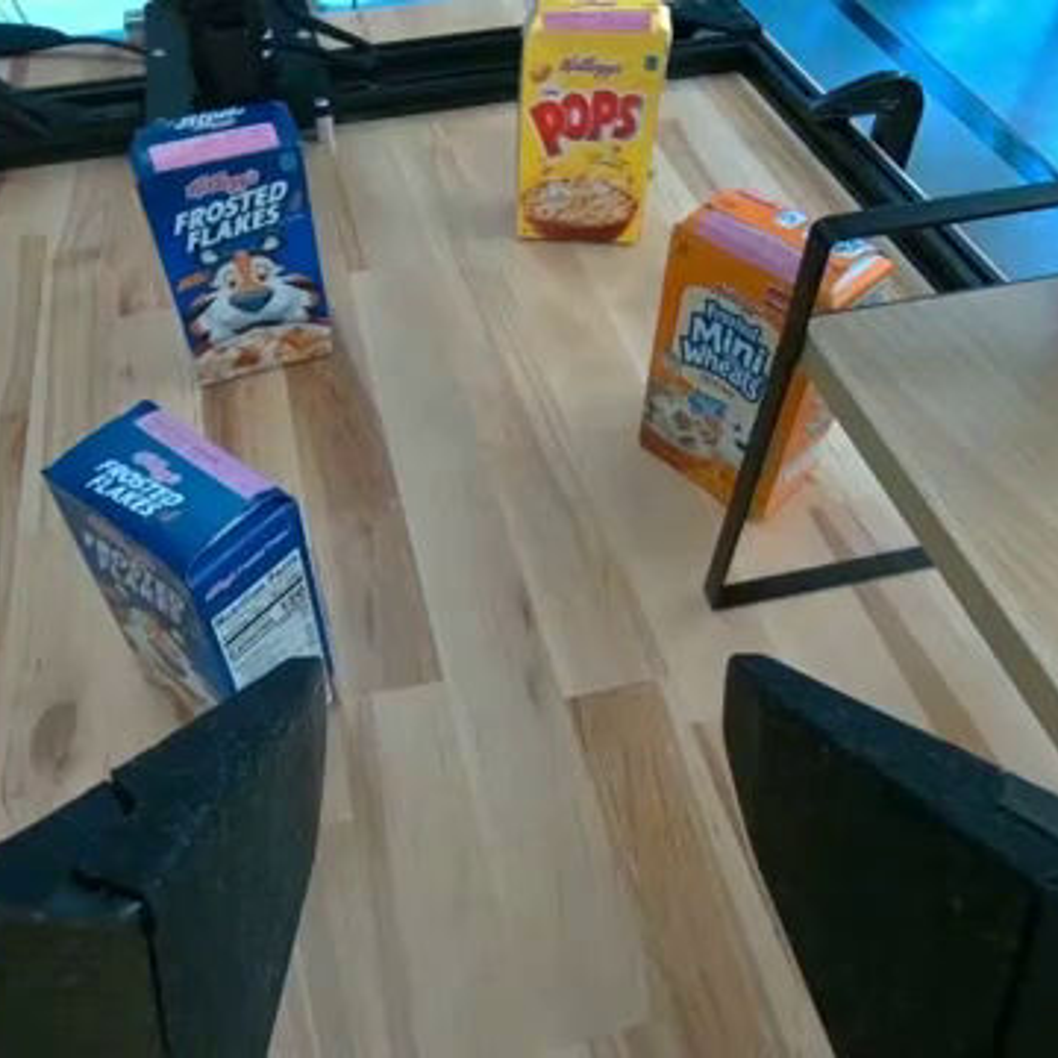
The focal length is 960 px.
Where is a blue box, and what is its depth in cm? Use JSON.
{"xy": [216, 160], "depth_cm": 41.2}
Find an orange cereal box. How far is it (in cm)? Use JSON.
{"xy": [739, 239], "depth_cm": 35.8}
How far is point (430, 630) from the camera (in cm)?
39.9
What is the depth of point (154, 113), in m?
0.63
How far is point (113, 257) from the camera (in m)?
0.58
